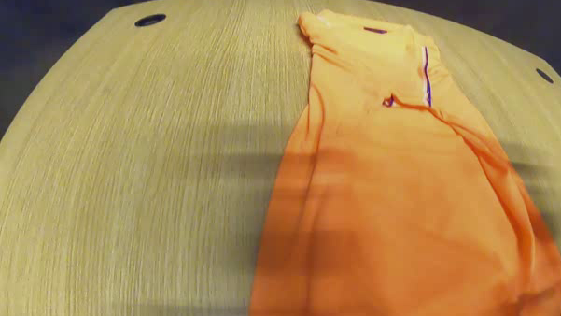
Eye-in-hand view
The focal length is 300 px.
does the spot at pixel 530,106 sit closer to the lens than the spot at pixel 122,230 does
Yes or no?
no

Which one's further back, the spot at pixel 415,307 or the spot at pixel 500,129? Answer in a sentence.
Measured from the camera, the farther of the spot at pixel 415,307 and the spot at pixel 500,129 is the spot at pixel 500,129.

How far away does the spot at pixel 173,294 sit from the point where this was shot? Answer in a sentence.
The distance between the camera and the spot at pixel 173,294 comes out to 7.6 inches.

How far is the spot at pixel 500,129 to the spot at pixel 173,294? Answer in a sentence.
The spot at pixel 500,129 and the spot at pixel 173,294 sit about 17.8 inches from each other.

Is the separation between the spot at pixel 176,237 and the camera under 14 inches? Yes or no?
yes

